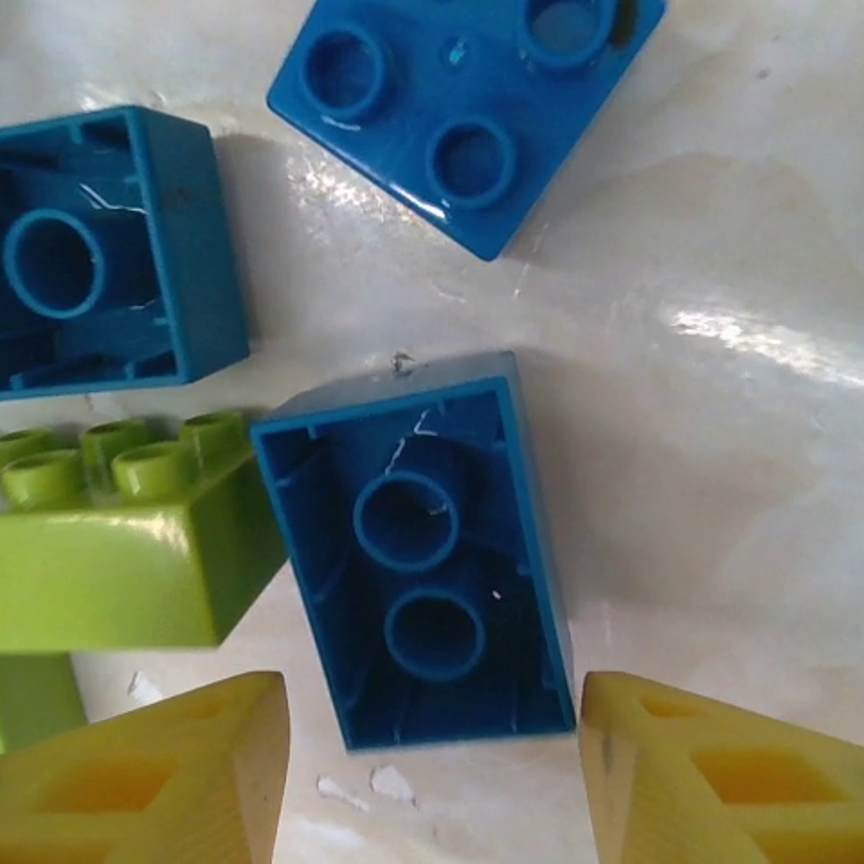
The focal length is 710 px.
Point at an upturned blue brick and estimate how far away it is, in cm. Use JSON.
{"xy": [422, 576], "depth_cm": 9.5}
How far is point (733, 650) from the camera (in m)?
0.109
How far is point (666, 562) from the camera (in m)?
0.106
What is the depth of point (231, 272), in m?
0.098
